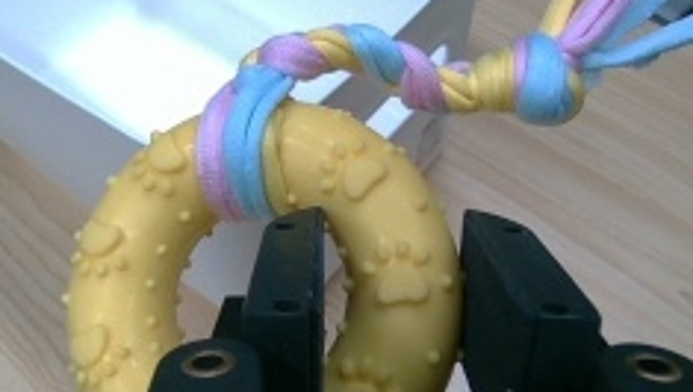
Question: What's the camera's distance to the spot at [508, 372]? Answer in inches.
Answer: 3.1 in

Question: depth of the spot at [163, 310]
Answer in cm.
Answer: 10.9 cm

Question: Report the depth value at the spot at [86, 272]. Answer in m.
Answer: 0.107 m

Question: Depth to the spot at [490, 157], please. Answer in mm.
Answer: 372 mm

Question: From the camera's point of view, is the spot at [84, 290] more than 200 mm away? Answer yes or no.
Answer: No

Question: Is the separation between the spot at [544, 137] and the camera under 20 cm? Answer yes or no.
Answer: No

